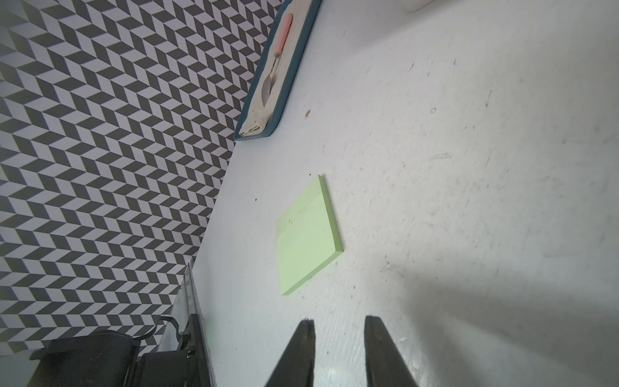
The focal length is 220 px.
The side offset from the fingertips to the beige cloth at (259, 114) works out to 10.5 centimeters to the left.
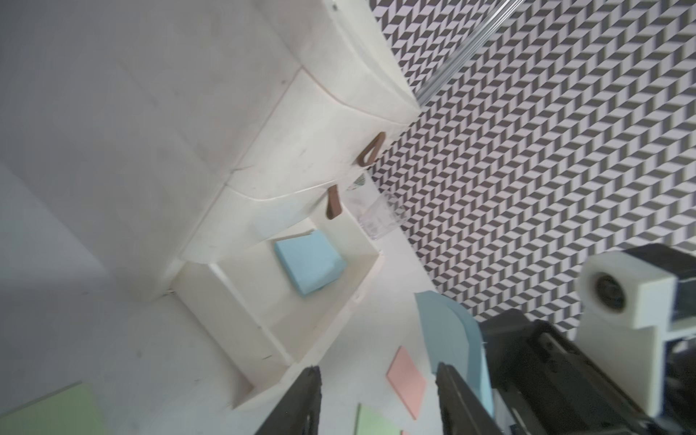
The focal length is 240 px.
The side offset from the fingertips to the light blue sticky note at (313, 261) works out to 8.4 centimeters to the left.
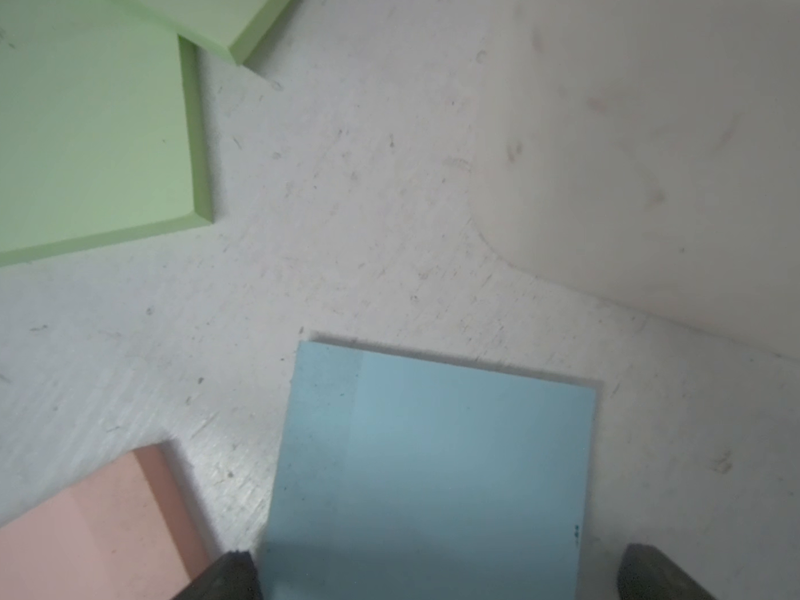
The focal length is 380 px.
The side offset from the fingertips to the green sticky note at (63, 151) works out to 10.3 centimeters to the left.
